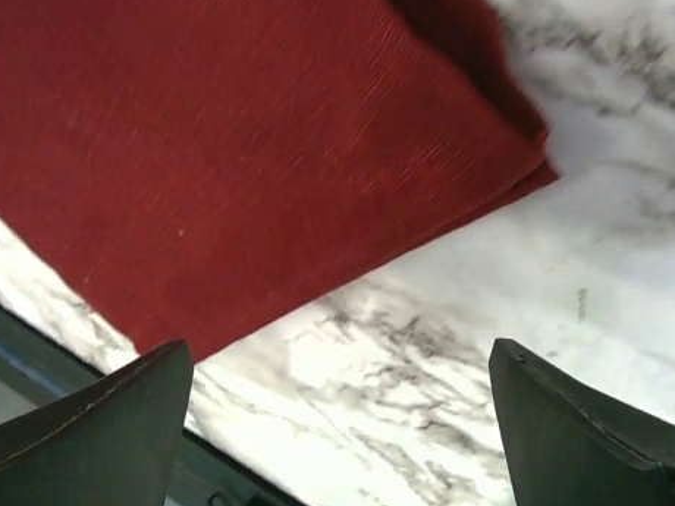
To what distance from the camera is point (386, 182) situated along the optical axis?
0.178m

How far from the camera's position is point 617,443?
0.079 meters

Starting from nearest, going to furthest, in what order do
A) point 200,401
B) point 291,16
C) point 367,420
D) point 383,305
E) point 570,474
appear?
1. point 570,474
2. point 291,16
3. point 383,305
4. point 367,420
5. point 200,401

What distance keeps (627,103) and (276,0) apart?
0.096 m

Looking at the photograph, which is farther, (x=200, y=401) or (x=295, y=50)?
(x=200, y=401)

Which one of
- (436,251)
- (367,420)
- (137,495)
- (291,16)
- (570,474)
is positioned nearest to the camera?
(570,474)

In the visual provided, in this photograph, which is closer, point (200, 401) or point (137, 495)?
point (137, 495)

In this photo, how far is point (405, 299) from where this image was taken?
21.1 centimetres

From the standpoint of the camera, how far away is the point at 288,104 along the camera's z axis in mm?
179

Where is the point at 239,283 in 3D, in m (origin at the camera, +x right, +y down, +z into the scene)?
(-0.040, 0.013, 0.242)

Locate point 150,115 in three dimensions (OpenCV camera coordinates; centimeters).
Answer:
(-6.7, -4.9, 21.0)

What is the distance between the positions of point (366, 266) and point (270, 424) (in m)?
0.157

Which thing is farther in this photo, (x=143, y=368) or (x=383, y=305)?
(x=383, y=305)

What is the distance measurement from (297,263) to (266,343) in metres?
0.071

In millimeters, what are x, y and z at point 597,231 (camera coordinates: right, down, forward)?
(72, -6, 157)

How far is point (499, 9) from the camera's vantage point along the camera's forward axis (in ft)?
0.450

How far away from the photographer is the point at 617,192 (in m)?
0.149

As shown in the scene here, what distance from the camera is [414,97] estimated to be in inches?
6.25

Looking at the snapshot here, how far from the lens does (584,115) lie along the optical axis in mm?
141

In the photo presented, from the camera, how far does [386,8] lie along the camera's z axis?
0.149m

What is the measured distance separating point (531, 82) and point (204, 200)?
12.9 centimetres

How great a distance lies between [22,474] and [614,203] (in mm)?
144

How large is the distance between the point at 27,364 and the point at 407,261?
0.387 m
